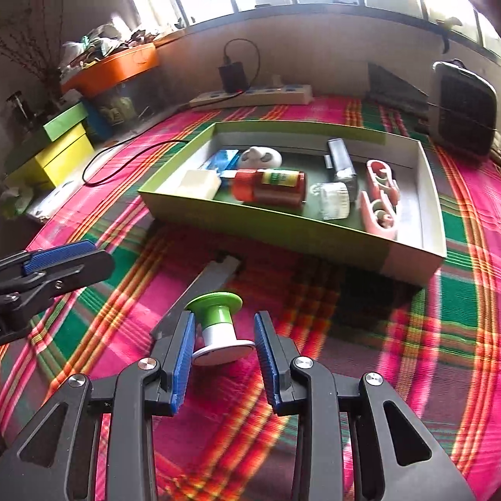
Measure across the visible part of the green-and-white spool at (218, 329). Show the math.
True span ≈ 3.8 cm
Opposite edges: (211, 292), (225, 363)
Apparent span = √((225 − 211)² + (363 − 292)²) = 72 px
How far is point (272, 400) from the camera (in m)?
0.070
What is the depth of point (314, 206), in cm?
18.1
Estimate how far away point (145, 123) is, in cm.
51.2
